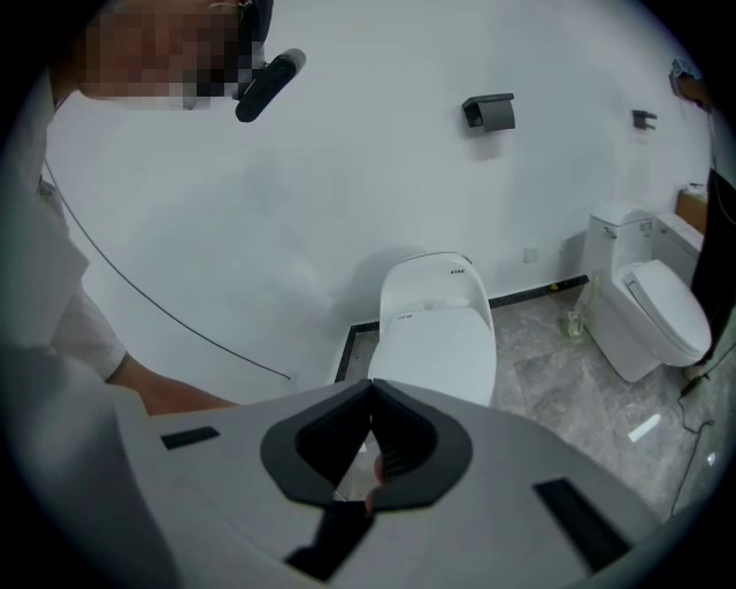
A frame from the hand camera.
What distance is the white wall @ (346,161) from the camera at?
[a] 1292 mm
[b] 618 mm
b
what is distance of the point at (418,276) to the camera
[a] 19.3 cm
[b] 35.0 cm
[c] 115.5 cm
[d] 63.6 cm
d
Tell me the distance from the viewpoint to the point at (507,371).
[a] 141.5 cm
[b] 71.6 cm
b
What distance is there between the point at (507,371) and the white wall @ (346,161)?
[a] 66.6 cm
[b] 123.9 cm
b
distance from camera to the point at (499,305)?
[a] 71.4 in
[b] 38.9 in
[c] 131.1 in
b
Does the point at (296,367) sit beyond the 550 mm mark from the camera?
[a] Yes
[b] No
a
